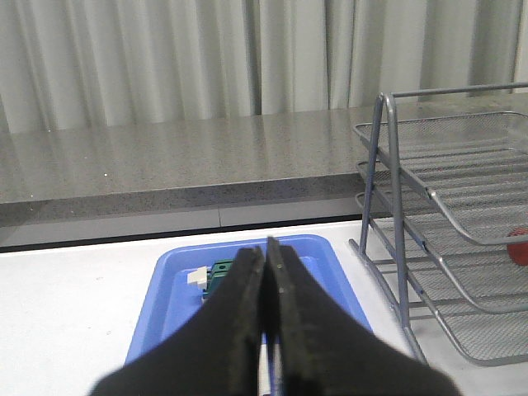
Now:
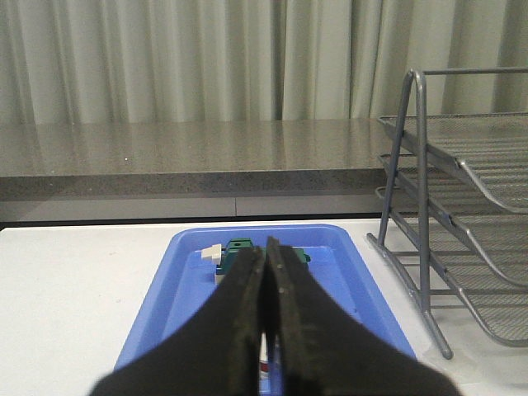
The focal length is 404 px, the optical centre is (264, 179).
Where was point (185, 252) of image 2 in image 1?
[172, 273]
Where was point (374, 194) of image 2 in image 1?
[354, 199]
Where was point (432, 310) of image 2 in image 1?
[412, 323]
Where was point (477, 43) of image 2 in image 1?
[451, 27]
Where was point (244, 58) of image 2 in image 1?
[220, 54]
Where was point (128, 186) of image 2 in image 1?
[110, 206]
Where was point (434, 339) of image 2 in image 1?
[413, 355]
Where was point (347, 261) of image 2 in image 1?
[330, 275]
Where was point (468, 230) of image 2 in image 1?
[441, 258]
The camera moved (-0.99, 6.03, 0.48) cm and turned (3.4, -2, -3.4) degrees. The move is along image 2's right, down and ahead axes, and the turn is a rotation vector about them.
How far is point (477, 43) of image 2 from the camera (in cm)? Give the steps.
Same point in image 1: (451, 27)
Lens distortion: small
Without the rotation = (451, 27) rotated by (-3.4, 2, 3.4) degrees = (473, 63)
Disparity in y = 63 - 43 = 20 px
Pixels from centre = 63 - 179 = -116 px
Depth = (focal length * move down - pixels from centre * move ahead) / disparity = (404 * 6.03 - (-116) * 0.48) / 20 = (2436.12 - (-55.68)) / 20 = 2491.8 / 20 = 124.6 cm
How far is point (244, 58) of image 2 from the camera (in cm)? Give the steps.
Same point in image 1: (220, 54)
Lens distortion: small
Without the rotation = (220, 54) rotated by (-3.4, 2, 3.4) degrees = (241, 78)
Disparity in y = 78 - 58 = 20 px
Pixels from centre = 78 - 179 = -101 px
Depth = (focal length * move down - pixels from centre * move ahead) / disparity = (404 * 6.03 - (-101) * 0.48) / 20 = (2436.12 - (-48.48)) / 20 = 2484.6 / 20 = 124.2 cm
